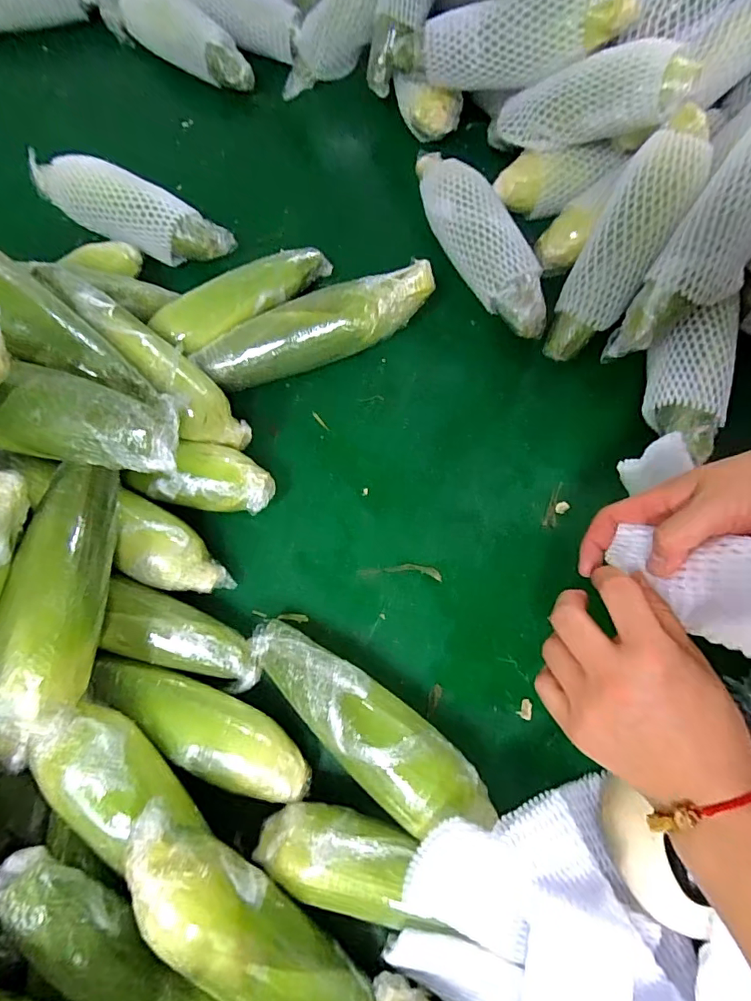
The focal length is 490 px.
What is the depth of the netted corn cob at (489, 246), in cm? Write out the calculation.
Edges: (421, 155), (541, 336)
True span ~ 24.1 cm
Span in pixels = sqrt((541 - 421)**2 + (336 - 155)**2) = 217 px
Distance = focal length * true span / span in pixels = 490 * 24.1 / 217 = 54.4 cm
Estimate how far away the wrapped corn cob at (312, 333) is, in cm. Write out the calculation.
Edges: (202, 370), (436, 286)
True span ~ 25.8 cm
Span in pixels = sqrt((436 - 202)**2 + (370 - 286)**2) = 249 px
Distance = focal length * true span / span in pixels = 490 * 25.8 / 249 = 50.8 cm
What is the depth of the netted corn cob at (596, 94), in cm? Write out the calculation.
Edges: (495, 124), (699, 70)
True span ~ 22.1 cm
Span in pixels = sqrt((699 - 495)**2 + (124 - 70)**2) = 211 px
Distance = focal length * true span / span in pixels = 490 * 22.1 / 211 = 51.3 cm
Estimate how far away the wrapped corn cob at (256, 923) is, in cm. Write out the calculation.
Edges: (133, 826), (374, 1000)
True span ~ 19.5 cm
Span in pixels = sqrt((374 - 133)**2 + (1000 - 826)**2) = 297 px
Distance = focal length * true span / span in pixels = 490 * 19.5 / 297 = 32.2 cm
